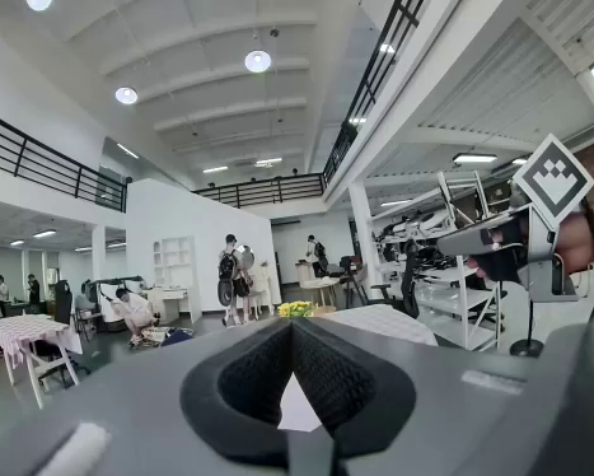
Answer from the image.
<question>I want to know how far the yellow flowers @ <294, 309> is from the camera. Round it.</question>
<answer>around 101 centimetres</answer>
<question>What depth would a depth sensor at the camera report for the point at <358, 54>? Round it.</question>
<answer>around 340 centimetres</answer>
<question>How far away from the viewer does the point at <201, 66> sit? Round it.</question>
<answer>around 373 centimetres</answer>
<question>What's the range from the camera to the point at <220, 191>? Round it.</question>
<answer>around 615 centimetres</answer>
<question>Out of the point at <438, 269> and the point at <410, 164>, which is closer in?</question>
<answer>the point at <438, 269></answer>
